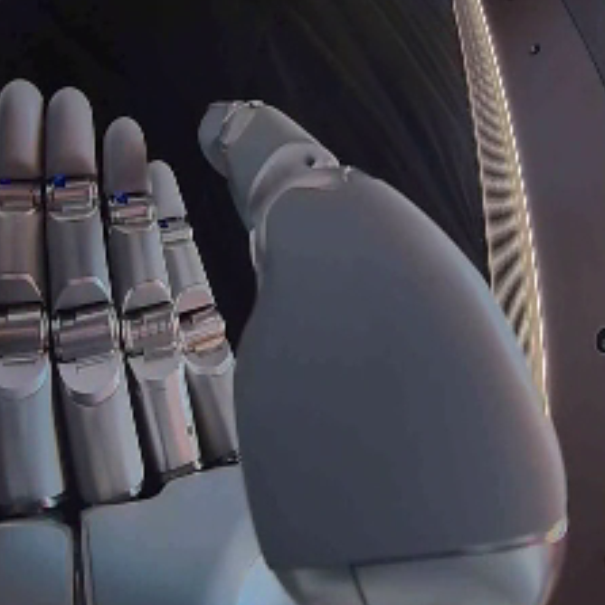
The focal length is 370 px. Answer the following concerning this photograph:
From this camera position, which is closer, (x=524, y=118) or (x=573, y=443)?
(x=573, y=443)

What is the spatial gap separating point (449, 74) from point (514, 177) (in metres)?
0.622

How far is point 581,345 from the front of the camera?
1.186 meters

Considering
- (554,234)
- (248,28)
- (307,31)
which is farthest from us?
(554,234)

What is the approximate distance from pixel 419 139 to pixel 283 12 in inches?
27.04

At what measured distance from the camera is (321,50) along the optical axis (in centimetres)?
100.6

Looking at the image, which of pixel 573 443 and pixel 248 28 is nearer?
pixel 248 28

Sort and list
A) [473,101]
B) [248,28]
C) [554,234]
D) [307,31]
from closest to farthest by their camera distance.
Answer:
[248,28]
[307,31]
[554,234]
[473,101]

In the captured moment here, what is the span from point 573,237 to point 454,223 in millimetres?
551

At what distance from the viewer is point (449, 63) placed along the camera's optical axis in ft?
6.225

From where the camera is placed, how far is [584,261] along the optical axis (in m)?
1.254

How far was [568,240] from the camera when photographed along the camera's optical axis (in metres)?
1.336

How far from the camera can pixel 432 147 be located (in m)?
1.413

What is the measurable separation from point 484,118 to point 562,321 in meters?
1.085

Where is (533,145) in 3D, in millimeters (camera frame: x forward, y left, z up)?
(1594, -1193, 605)

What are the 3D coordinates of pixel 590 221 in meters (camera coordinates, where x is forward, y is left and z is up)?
(1.268, -1.222, 0.236)

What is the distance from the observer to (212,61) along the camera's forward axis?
0.689 meters

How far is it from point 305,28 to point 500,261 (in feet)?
3.859

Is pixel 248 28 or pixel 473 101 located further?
pixel 473 101

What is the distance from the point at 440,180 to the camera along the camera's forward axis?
139.5 cm

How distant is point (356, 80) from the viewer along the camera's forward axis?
111.1 cm

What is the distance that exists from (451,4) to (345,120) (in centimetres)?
234.7

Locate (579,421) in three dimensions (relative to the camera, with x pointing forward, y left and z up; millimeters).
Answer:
(1117, -1011, -371)
